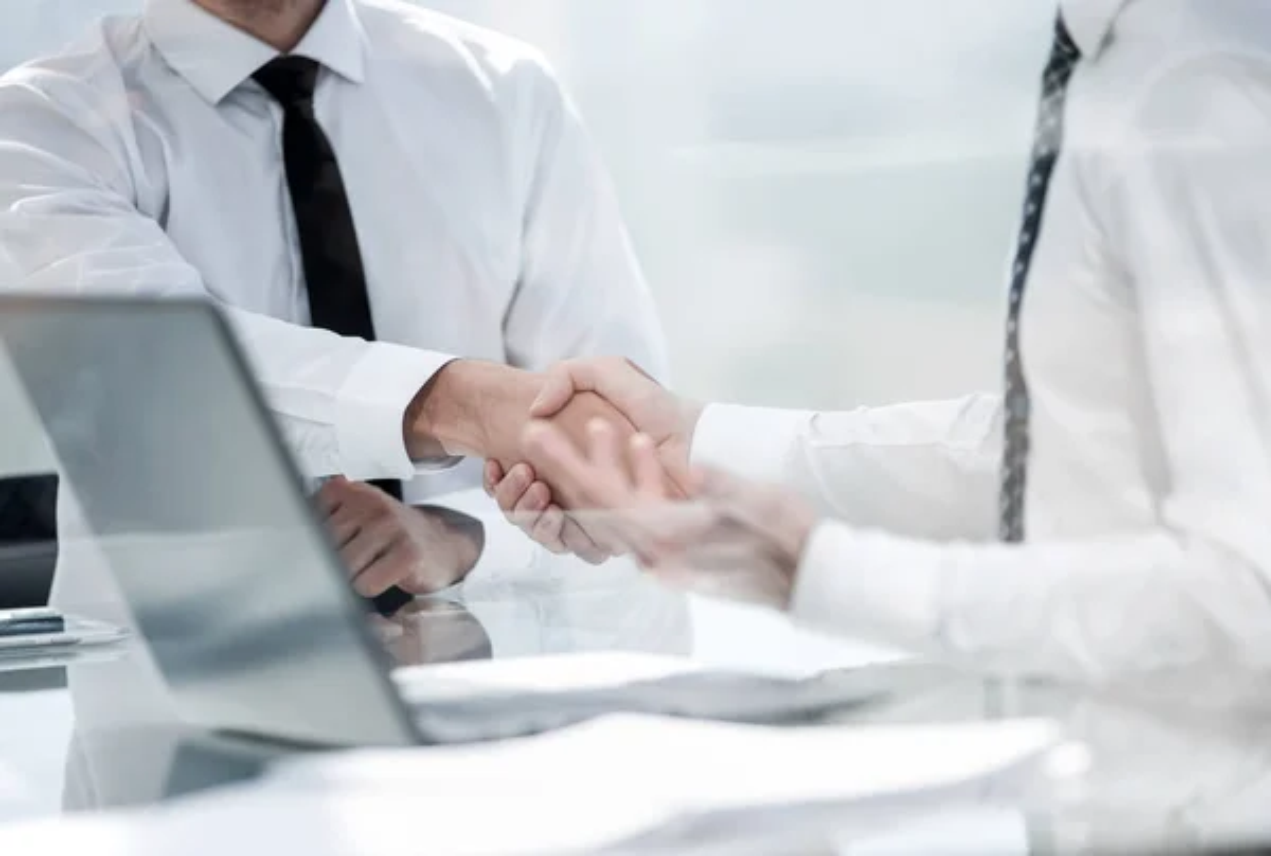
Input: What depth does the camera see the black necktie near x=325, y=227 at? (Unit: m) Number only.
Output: 2.0
